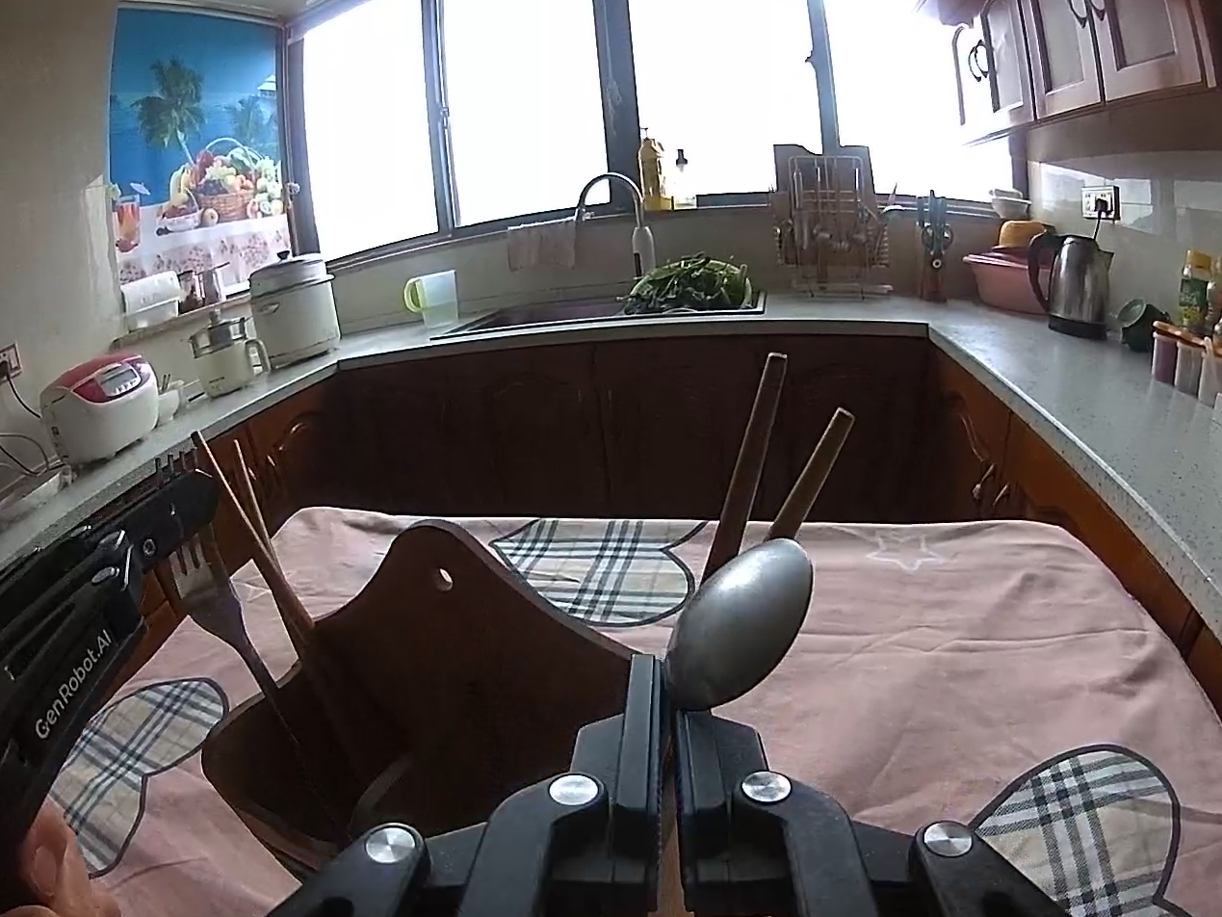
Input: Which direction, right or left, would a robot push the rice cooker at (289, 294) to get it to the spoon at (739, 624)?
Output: right
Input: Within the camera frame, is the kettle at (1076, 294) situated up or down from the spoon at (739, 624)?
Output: up
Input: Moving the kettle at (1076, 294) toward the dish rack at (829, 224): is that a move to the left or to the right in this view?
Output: left
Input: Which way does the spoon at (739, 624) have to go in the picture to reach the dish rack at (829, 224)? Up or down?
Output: up
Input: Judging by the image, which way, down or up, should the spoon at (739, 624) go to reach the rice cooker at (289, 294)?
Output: up
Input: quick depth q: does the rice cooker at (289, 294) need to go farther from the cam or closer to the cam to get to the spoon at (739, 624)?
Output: closer
